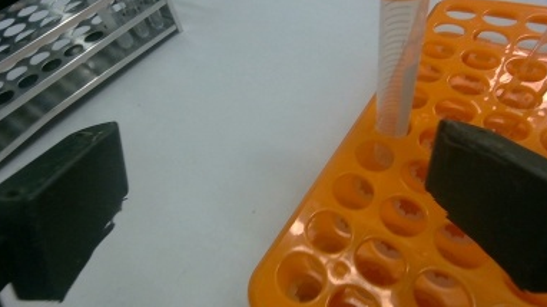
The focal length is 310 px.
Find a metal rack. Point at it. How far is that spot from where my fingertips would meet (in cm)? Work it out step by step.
Where the fingertips would meet: at (277, 152), depth ~ 11.2 cm
Metal rack: at (123, 17), depth ~ 30.4 cm
Forward = object depth - fingertip depth = 30.4 - 11.2 = 19.2 cm
Right of the fingertips ~ -13.5 cm
Down from the fingertips ~ -12.1 cm
Distance = sqrt(forward**2 + right**2 + down**2) = sqrt(19.2**2 + (-13.5)**2 + (-12.1)**2) = 26.4 cm
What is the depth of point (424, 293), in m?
0.111
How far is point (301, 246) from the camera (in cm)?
13.0
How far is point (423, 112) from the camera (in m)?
0.161
